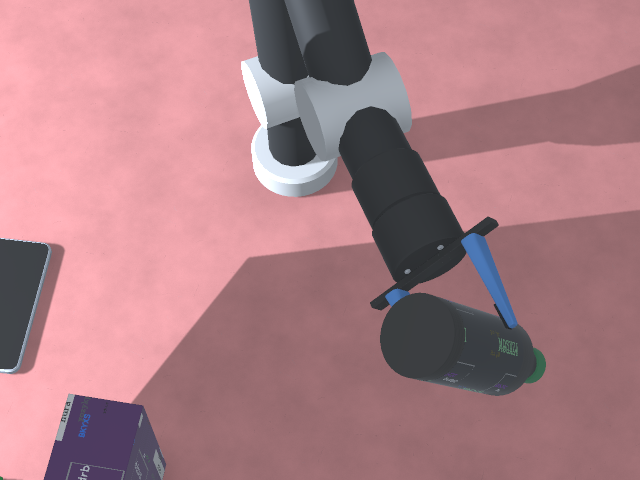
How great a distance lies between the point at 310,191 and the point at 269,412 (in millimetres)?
258

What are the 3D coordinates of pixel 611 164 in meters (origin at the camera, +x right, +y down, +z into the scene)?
(0.326, -0.085, 1.382)

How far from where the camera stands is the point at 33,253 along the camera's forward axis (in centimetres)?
133.1

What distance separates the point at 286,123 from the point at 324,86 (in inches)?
9.97

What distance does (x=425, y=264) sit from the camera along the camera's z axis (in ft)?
3.203

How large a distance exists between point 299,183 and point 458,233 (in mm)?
401

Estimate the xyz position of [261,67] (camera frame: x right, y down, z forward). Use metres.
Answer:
(-0.058, -0.171, 1.225)

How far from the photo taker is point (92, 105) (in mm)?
1434

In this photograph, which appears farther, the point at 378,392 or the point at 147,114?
the point at 147,114

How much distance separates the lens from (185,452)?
48.35 inches

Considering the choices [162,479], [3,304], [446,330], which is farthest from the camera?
[3,304]

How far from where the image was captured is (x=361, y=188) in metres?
1.002

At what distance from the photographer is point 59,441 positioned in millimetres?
1067

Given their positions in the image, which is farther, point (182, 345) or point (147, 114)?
point (147, 114)

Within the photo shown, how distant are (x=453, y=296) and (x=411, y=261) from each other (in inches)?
13.73

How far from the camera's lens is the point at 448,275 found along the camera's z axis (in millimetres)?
1319

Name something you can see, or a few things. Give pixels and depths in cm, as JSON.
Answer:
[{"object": "bottle", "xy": [457, 346], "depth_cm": 85.8}]

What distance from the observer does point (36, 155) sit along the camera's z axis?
140.2 centimetres
